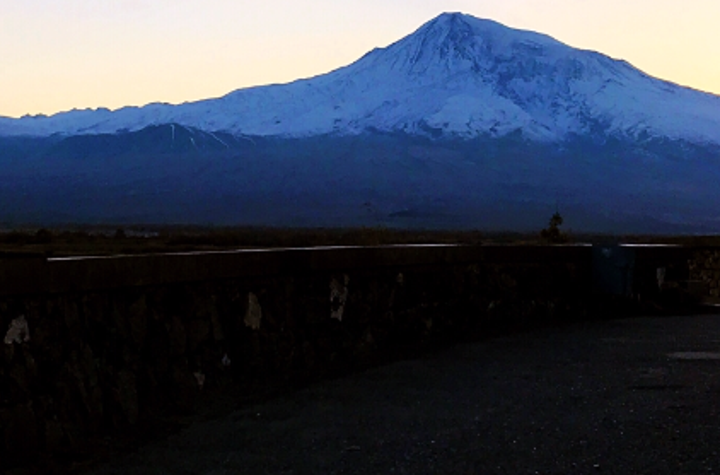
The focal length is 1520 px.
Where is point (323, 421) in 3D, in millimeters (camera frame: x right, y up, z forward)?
(-247, -1217, 10264)

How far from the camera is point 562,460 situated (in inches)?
342

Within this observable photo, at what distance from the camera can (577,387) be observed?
11.8m

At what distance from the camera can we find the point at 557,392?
11522mm

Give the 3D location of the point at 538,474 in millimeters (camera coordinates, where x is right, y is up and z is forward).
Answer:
(957, -1266, 8355)

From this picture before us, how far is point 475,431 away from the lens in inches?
385

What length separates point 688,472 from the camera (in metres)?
8.28

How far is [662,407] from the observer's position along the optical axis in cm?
1053

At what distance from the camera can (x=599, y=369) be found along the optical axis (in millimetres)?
12995

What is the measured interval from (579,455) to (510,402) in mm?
2208

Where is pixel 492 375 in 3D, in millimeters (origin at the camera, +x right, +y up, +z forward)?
(1085, -1124, 12699)

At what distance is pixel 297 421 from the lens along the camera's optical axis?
10.3m

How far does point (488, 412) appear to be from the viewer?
10.5 meters
